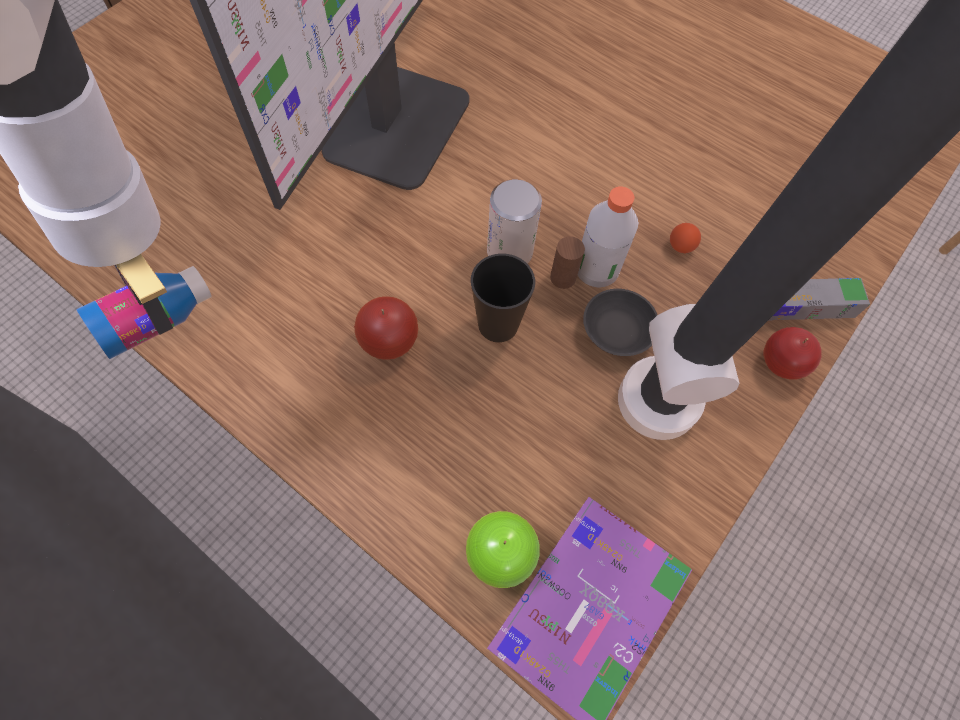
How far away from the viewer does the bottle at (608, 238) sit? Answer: 827 mm
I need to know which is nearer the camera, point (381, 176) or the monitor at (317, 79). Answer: the monitor at (317, 79)
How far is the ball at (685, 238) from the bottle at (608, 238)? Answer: 158 mm
